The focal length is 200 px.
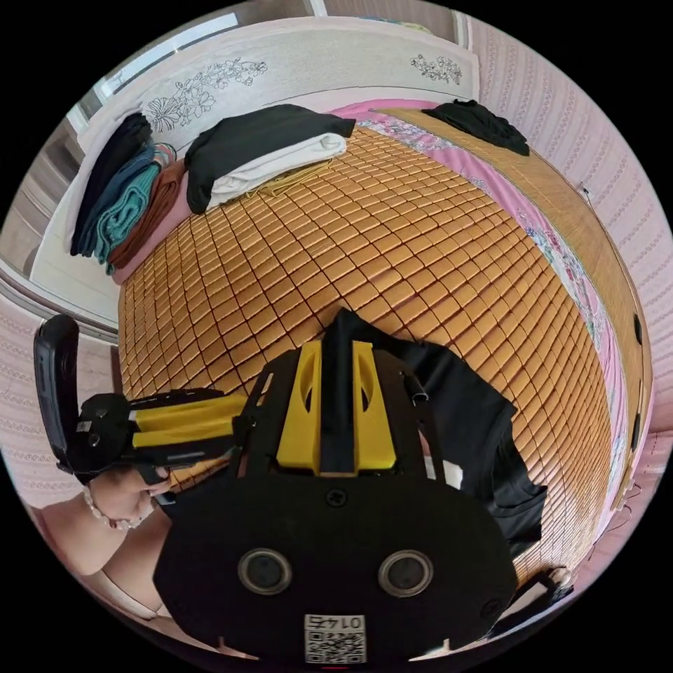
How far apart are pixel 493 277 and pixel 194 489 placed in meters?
0.51

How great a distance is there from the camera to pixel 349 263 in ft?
0.77

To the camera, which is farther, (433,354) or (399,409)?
(433,354)

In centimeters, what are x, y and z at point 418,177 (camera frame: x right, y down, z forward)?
(15.5, -31.6, 27.6)

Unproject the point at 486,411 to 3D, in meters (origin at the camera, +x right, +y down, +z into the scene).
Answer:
(0.167, 0.076, 0.175)

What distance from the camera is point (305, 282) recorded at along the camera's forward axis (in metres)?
0.23

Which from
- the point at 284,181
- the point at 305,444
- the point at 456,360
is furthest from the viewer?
the point at 284,181

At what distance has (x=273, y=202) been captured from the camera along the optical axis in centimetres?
28.0

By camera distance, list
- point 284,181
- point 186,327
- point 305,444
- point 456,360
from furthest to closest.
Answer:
1. point 284,181
2. point 186,327
3. point 456,360
4. point 305,444

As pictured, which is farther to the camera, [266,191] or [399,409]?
[266,191]

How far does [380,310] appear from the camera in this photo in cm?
21.7

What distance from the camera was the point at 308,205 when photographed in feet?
0.88

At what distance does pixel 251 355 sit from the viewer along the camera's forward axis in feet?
0.71

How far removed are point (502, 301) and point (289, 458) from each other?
0.30m

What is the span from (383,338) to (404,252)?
0.406ft

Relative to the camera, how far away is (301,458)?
0.06 m

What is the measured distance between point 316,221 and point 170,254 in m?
0.30

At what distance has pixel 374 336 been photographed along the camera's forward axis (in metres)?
0.20

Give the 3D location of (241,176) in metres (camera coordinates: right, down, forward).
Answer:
(-0.153, -0.266, 0.224)

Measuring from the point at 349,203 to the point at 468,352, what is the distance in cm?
27.2

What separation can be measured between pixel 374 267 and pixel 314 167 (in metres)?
0.26

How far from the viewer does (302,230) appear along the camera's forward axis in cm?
25.5
